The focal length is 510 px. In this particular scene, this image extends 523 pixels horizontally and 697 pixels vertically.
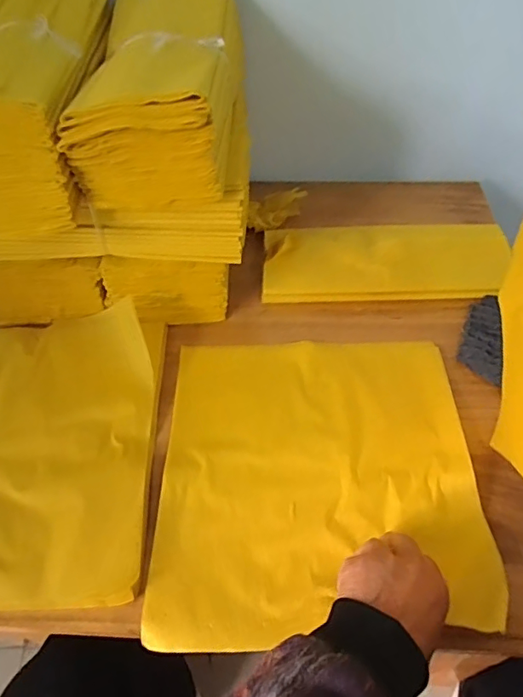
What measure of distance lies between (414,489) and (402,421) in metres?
0.075

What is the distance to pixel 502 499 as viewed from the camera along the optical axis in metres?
0.468

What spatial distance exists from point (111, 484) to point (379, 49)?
1386mm

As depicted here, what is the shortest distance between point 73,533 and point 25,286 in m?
0.303

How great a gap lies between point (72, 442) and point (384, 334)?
0.365 m

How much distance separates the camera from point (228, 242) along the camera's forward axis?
0.561 m

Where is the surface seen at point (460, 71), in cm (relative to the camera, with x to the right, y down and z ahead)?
(51.2, -71.1, 134.2)

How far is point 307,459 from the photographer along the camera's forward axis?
0.492 m

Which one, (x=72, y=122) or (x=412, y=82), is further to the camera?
(x=412, y=82)

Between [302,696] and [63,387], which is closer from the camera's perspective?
[302,696]

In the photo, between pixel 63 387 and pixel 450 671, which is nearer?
pixel 63 387

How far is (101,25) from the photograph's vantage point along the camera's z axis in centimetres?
57.5

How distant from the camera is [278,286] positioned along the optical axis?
63.5cm

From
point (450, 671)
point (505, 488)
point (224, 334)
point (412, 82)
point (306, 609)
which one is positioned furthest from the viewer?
point (412, 82)

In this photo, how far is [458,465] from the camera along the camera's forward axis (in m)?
0.474

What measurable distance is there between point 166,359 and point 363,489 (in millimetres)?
264

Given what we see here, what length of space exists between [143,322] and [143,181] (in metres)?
0.187

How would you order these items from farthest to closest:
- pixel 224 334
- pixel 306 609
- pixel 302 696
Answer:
pixel 224 334
pixel 306 609
pixel 302 696

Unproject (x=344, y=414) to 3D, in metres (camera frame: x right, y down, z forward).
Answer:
(0.086, 0.069, 0.524)

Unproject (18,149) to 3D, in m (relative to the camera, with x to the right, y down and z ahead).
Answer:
(-0.213, -0.174, 0.452)

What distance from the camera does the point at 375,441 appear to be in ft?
1.654

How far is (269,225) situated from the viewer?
2.321ft

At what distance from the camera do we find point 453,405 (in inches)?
20.33
